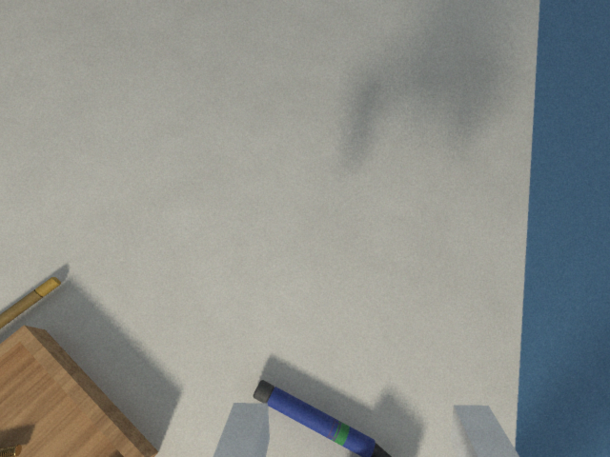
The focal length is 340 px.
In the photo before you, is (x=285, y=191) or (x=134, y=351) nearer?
(x=134, y=351)

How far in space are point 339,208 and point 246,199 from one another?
79 mm

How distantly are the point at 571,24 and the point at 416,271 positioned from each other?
89.96 inches

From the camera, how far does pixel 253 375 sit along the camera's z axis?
232 millimetres

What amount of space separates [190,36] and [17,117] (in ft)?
0.564

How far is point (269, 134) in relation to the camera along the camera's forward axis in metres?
0.316

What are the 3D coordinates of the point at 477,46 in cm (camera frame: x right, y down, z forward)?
(20.5, -21.7, 39.2)

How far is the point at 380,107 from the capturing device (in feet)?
1.116

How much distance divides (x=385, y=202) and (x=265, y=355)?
15.9 centimetres

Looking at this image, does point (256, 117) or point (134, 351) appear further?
point (256, 117)

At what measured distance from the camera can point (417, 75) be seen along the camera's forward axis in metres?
0.363

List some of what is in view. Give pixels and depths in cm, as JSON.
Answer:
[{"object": "marker", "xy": [318, 421], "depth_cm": 21.2}]

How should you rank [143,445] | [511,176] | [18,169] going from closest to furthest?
[143,445] → [18,169] → [511,176]

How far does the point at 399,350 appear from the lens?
24.4cm

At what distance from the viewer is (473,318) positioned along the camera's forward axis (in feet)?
0.843

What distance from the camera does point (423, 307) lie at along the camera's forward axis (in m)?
0.258

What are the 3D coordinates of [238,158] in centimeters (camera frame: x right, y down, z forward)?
(-5.7, -6.2, 30.3)

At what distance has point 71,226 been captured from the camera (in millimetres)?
267
